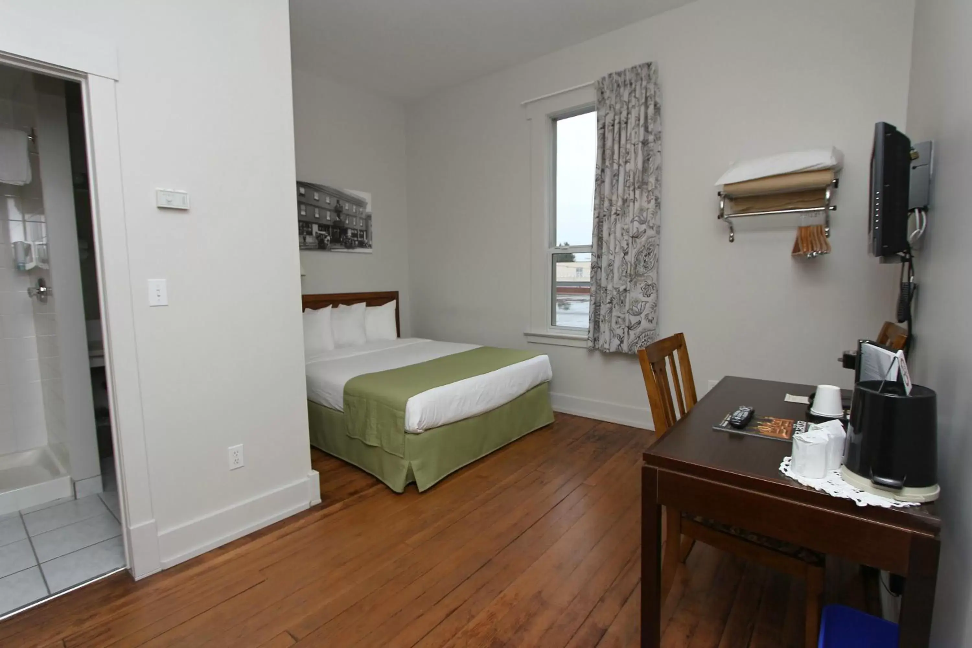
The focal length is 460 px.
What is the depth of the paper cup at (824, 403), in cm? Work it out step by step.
Edge pixels: (826, 384), (826, 417)
Physical span: about 10.2 cm
Apparent span = 417 - 384 = 33 px
Depth = focal length * physical span / apparent span = 460 * 10.2 / 33 = 142.2 cm
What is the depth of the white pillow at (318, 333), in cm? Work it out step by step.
Edge pixels: (316, 309), (319, 352)
Physical span: about 34.5 cm
Apparent span = sqrt((319 - 316)^2 + (352 - 309)^2) = 43 px
Depth = focal length * physical span / apparent span = 460 * 34.5 / 43 = 369.1 cm
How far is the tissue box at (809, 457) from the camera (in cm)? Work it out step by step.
Edge pixels: (811, 430), (811, 478)
Physical span: about 10.8 cm
Apparent span = 478 - 430 = 48 px
Depth = focal length * physical span / apparent span = 460 * 10.8 / 48 = 103.5 cm
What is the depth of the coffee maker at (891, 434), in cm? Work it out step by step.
Edge pixels: (890, 381), (890, 498)
Physical span: about 23.3 cm
Apparent span = 498 - 381 = 117 px
Depth = focal length * physical span / apparent span = 460 * 23.3 / 117 = 91.6 cm
